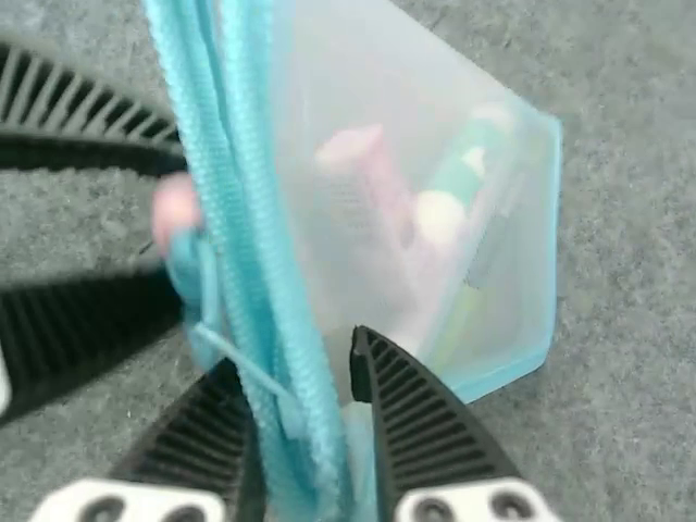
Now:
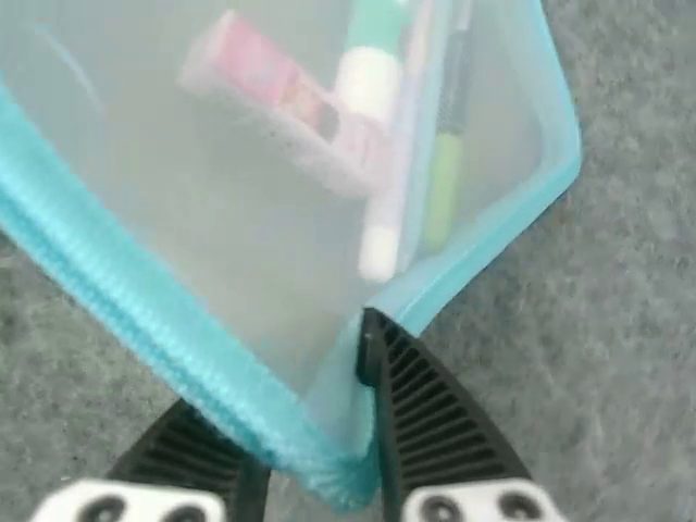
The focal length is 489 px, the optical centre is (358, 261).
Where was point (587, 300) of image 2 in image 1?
[647, 462]
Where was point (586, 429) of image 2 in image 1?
out of view
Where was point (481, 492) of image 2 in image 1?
on the gripper
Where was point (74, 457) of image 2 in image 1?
hidden
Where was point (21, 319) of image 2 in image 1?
hidden
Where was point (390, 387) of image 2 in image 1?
on the gripper
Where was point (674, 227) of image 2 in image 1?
out of view
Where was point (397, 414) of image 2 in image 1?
on the gripper
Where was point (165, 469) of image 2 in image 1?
on the gripper
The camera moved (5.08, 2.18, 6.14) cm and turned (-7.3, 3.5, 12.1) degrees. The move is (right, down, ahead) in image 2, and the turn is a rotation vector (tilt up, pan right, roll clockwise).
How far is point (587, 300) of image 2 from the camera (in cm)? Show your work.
Same point in image 1: (647, 462)
Lens distortion: small
Corrected for the turn = (647, 462) rotated by (7.3, -3.5, -12.1) degrees = (626, 331)
Parallax in x = 626 - 587 = 39 px
Pixels from centre = 626 - 358 = 268 px
Depth = (focal length * move right - pixels from centre * move ahead) / parallax = (489 * 5.08 - 268 * 6.14) / 39 = (2484.12 - 1645.52) / 39 = 838.6 / 39 = 21.5 cm
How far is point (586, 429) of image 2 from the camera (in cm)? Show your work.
Same point in image 1: out of view, so can't triangulate
Estimated depth ≈ 21.2 cm
